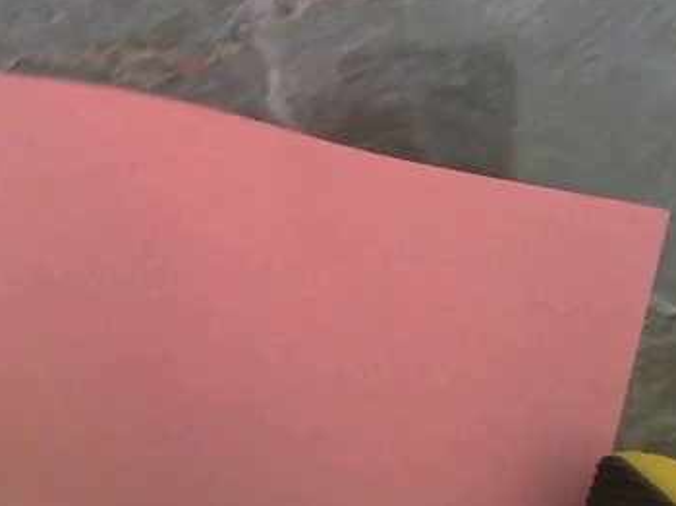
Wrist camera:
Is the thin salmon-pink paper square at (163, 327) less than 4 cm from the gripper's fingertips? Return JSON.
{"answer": true}
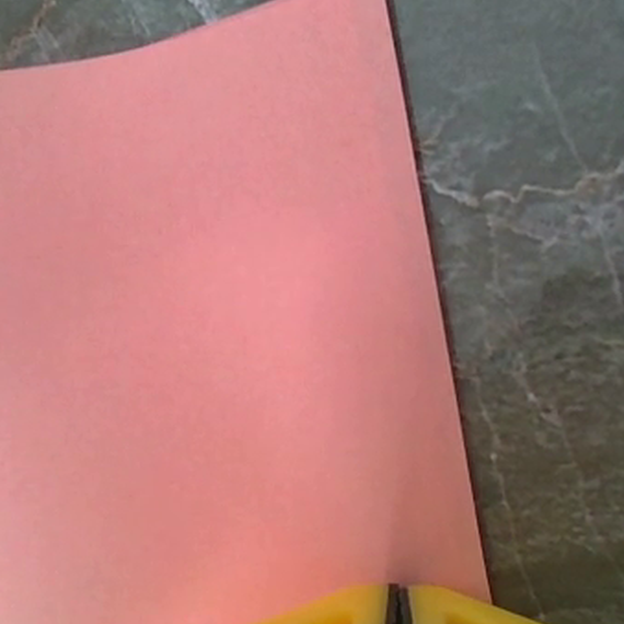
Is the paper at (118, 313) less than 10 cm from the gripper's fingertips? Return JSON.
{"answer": true}
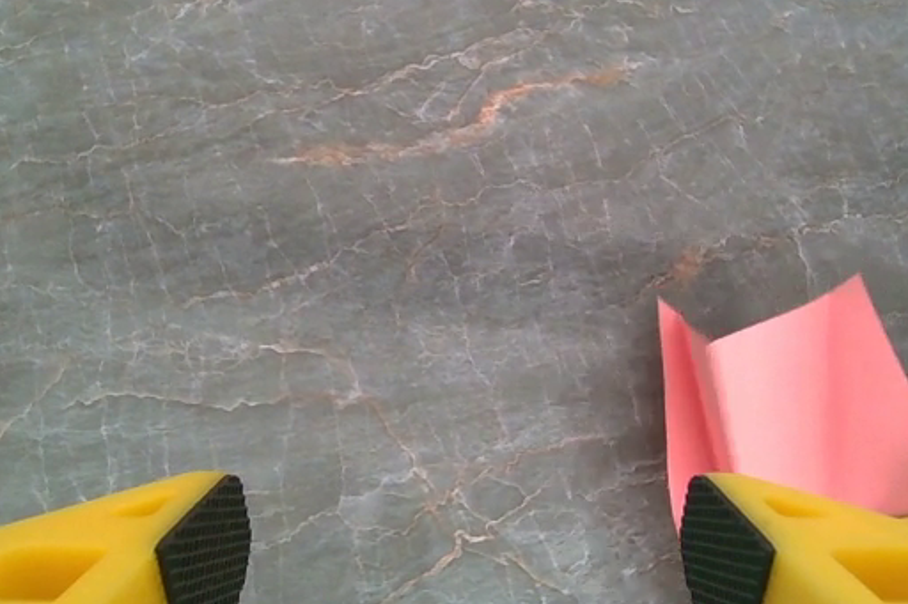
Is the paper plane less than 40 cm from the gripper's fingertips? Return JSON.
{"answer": true}
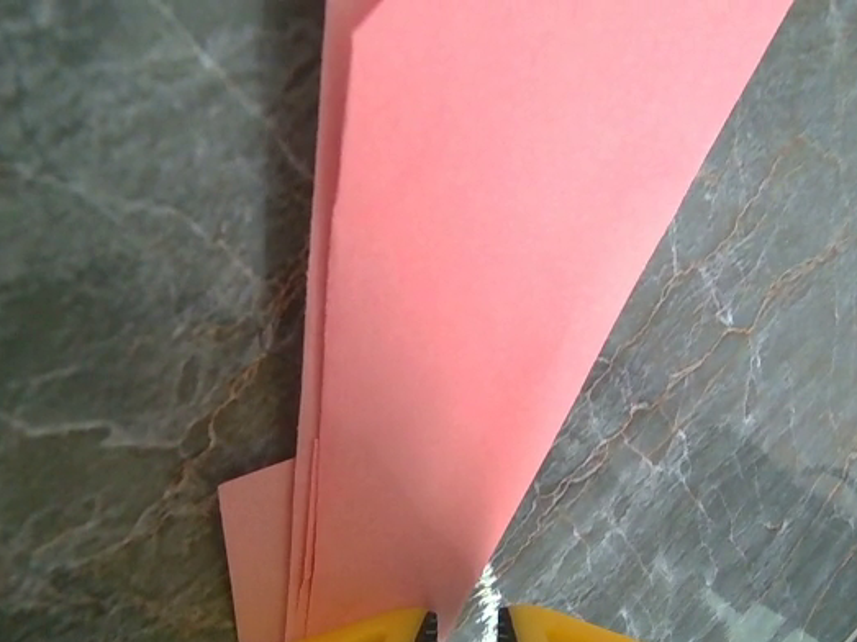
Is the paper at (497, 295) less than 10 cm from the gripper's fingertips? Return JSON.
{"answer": true}
